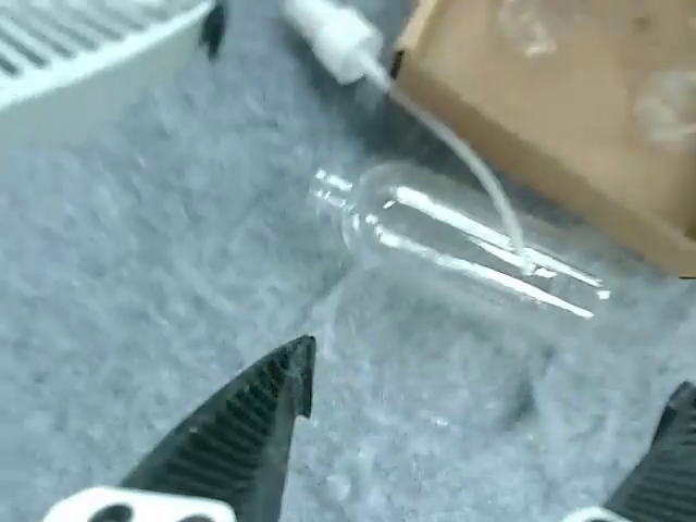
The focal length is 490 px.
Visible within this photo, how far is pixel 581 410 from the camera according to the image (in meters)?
0.20

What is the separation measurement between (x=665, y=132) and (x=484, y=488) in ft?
0.56

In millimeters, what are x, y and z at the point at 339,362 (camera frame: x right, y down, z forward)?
(-8, 41, 199)

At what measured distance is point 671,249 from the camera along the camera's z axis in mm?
184

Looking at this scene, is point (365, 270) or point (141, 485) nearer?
point (141, 485)

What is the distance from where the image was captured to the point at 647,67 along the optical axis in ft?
0.71

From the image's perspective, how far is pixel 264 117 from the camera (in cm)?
20.4

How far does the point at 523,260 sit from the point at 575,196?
3.3cm

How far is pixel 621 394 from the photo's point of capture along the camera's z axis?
0.678ft

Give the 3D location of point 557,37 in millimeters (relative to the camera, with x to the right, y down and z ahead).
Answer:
(86, -98, 216)

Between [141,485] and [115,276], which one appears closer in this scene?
[141,485]

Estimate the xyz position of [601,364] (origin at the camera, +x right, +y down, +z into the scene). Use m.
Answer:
(0.102, 0.043, 0.207)

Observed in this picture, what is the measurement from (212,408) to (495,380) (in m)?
0.14

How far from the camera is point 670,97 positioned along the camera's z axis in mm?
217

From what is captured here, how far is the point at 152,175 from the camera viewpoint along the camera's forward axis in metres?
0.20

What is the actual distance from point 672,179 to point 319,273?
0.16m

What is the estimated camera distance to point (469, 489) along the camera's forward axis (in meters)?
0.20

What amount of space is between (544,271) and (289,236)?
10.8cm

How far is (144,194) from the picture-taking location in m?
0.20

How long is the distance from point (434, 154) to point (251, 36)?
0.09 metres

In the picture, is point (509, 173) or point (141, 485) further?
point (509, 173)
